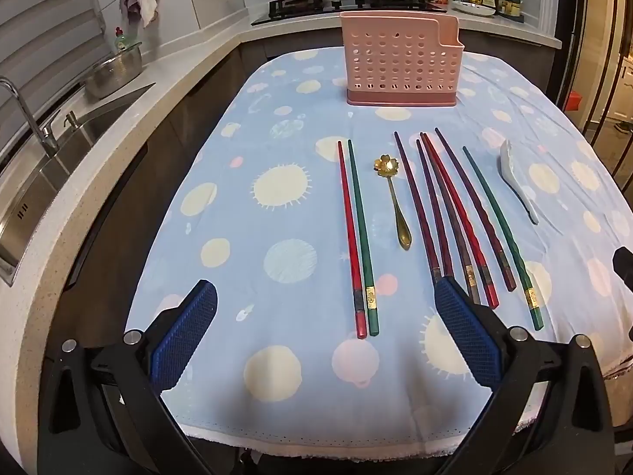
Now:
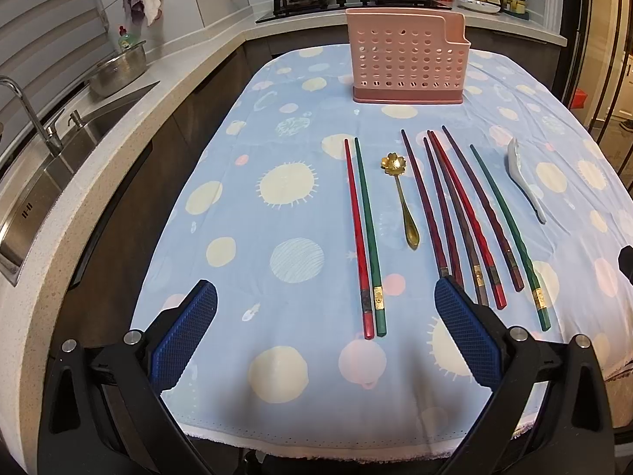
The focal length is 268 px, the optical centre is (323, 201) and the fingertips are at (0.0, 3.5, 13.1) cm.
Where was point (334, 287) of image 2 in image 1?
[327, 288]
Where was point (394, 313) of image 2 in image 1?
[386, 313]
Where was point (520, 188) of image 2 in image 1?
[512, 189]
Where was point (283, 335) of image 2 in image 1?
[277, 335]
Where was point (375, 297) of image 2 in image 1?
[367, 297]
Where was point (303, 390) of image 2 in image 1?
[297, 388]
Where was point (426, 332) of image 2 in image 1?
[419, 331]
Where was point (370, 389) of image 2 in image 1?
[363, 388]
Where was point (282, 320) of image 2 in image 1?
[276, 320]
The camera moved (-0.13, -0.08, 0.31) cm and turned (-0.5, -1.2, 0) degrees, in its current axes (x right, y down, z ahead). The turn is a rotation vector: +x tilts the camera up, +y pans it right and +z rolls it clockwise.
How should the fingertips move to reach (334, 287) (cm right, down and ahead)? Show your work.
Same point in image 1: (327, 288)
Lens distortion: small
Corrected for the turn = (327, 288) rotated by (0.5, 1.2, 0) degrees = (333, 285)
Shift in y = 285 − 287 = -2 px, too small to triangulate
Depth by eye ≈ 21.0 cm
Right of the camera ≈ 0.9 cm
Down from the camera ≈ 7.1 cm
From the fingertips = (right, down, depth) − fingertips = (0.9, 7.1, 21.0) − (0.0, 3.5, 13.1) = (0.9, 3.6, 7.9) cm
Between the fingers? no
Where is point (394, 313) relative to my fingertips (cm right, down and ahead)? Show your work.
Same point in image 1: (386, 313)
Lens distortion: small
Corrected for the turn = (386, 313) rotated by (0.5, 1.2, 0) degrees = (392, 311)
Shift in x = 392 − 394 = -2 px, too small to triangulate
Depth by eye ≈ 18.8 cm
Right of the camera ≈ 5.5 cm
Down from the camera ≈ 8.7 cm
From the fingertips = (right, down, depth) − fingertips = (5.5, 8.7, 18.8) − (0.0, 3.5, 13.1) = (5.5, 5.2, 5.7) cm
Between the fingers? no
